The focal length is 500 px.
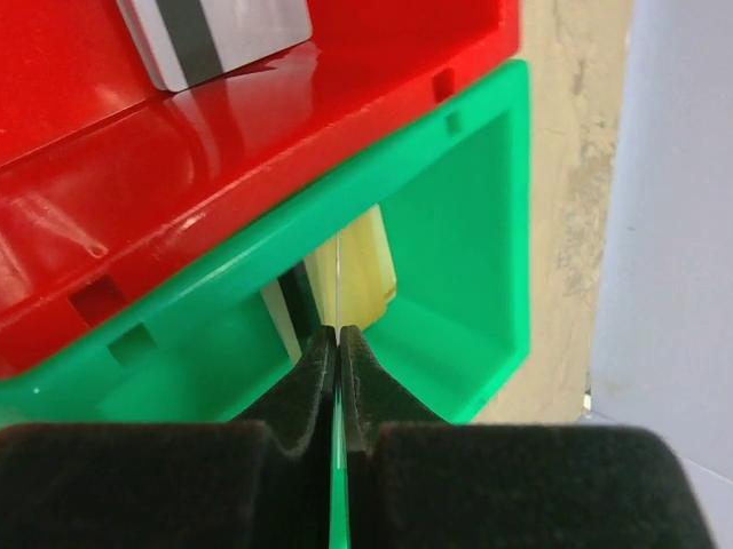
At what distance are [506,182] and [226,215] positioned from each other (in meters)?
0.096

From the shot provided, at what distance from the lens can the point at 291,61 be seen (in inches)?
5.69

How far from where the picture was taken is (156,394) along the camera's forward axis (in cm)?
17.4

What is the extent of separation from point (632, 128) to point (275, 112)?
392mm

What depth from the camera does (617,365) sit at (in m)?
0.556

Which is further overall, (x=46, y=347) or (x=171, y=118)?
(x=171, y=118)

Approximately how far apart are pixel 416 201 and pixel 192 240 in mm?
115

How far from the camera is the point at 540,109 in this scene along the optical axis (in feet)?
1.003

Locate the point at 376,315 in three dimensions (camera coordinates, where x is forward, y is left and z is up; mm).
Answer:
(225, -4, -18)

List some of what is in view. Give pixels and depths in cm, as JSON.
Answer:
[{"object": "green bin", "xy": [444, 170], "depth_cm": 16.8}, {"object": "red bin", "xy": [21, 230], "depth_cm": 8.9}, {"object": "grey striped card", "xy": [215, 34], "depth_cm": 13.8}, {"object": "thin pale gold card", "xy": [357, 268], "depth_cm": 20.9}]

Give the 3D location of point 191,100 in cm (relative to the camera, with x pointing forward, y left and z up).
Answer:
(13.3, 4.7, 4.7)

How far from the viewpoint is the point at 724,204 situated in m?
0.400

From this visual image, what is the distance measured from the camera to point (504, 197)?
157 millimetres

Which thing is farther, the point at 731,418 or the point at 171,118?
the point at 731,418

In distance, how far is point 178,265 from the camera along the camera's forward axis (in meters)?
0.084

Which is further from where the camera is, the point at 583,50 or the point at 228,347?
the point at 583,50

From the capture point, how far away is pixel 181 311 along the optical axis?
85 millimetres

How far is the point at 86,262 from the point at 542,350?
41.6 centimetres
